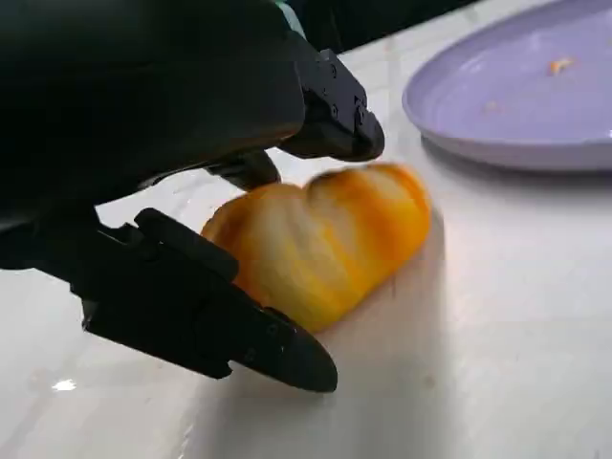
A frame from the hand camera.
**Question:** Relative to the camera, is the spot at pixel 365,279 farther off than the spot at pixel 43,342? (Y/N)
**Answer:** N

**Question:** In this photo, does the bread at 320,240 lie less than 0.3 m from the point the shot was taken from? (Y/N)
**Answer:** Y

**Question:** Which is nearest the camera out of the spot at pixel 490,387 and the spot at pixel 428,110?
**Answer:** The spot at pixel 490,387

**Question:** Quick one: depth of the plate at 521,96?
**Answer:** 0.222 m

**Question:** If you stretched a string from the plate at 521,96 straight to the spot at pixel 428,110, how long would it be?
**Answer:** 0.053 m

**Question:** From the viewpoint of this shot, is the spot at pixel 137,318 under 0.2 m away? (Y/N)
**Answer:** Y

